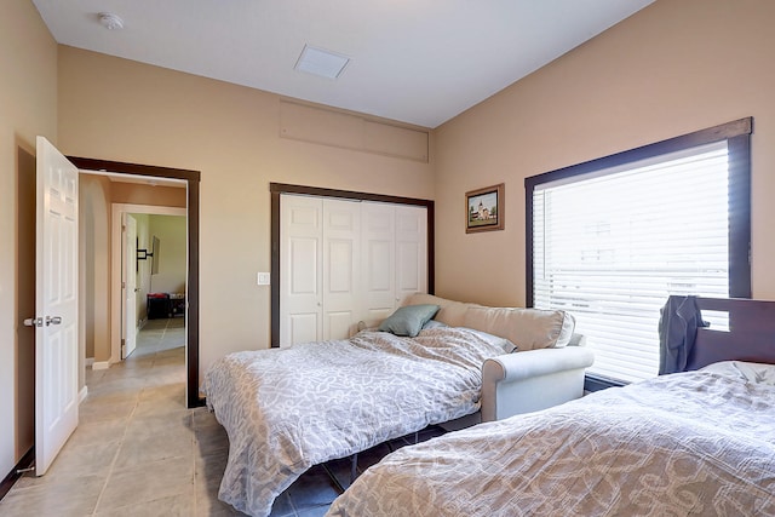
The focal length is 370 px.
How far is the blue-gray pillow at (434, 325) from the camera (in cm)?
343.0
